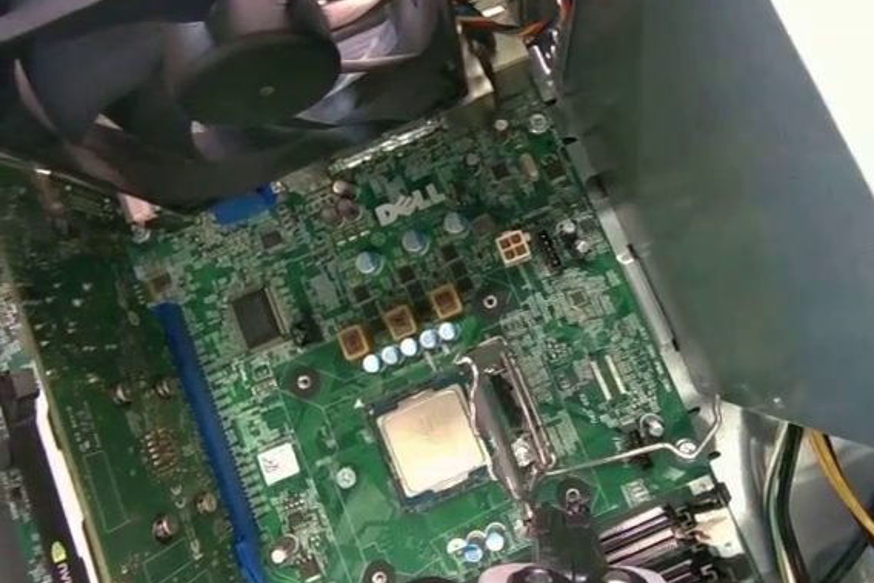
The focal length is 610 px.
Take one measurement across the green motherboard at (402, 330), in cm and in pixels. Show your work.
Actual size ≈ 17.9 cm
Endpoints: (54, 426), (621, 271)
Apparent size = √((621 − 54)² + (426 − 271)²) = 588 px
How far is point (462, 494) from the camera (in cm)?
21.7
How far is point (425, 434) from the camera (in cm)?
21.4
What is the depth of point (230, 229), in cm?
23.0
